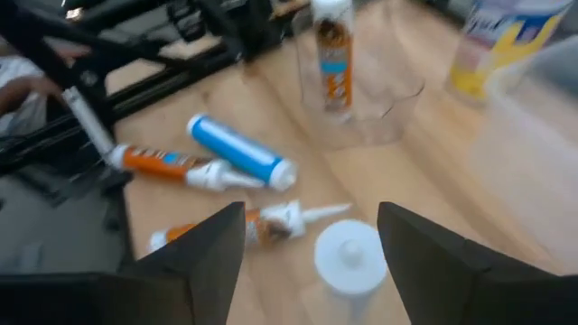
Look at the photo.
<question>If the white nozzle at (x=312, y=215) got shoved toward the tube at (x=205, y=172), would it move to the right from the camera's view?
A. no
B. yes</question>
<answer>A</answer>
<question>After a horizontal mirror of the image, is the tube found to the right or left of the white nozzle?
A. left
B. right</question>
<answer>B</answer>
